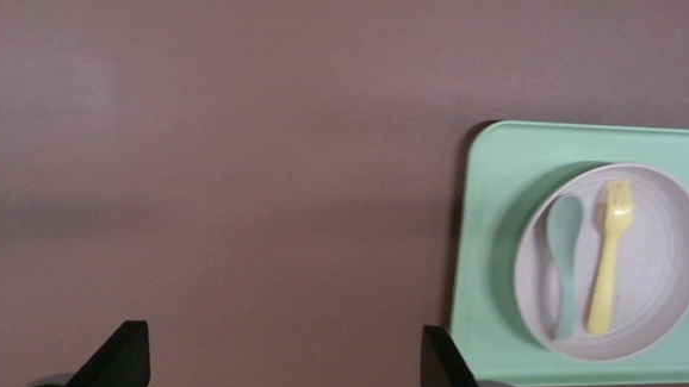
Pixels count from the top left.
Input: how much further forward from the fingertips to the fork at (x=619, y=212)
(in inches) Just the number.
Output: 10.6
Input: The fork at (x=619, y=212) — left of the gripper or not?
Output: nope
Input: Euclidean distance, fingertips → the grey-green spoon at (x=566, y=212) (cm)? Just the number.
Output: 36.0
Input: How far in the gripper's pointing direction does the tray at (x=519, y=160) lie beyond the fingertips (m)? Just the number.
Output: 0.272
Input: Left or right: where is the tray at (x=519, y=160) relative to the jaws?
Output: right
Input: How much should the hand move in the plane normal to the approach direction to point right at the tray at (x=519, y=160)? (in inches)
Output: 7.9 to the right, 2.1 up
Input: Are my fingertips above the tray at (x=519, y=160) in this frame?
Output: nope
